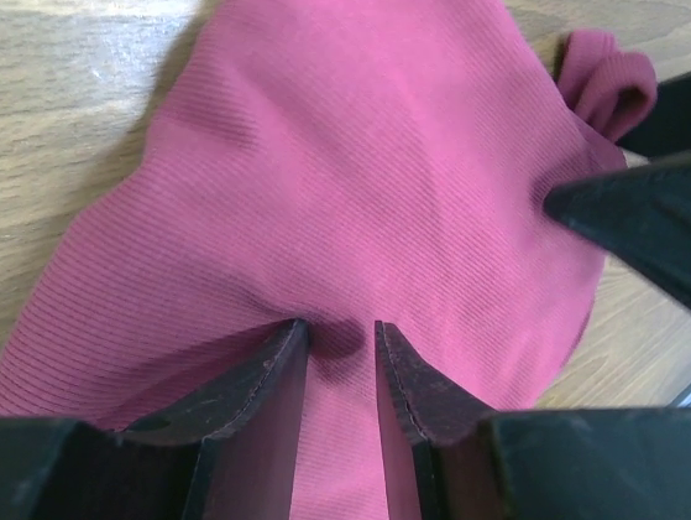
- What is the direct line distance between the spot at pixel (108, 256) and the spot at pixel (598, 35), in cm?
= 22.2
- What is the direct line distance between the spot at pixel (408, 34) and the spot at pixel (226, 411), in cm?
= 12.0
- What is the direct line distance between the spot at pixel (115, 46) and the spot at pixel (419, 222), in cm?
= 9.6
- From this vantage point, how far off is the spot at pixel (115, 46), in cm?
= 11.8
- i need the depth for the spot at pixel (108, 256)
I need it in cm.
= 11.1
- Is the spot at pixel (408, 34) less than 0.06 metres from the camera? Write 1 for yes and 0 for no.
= 0
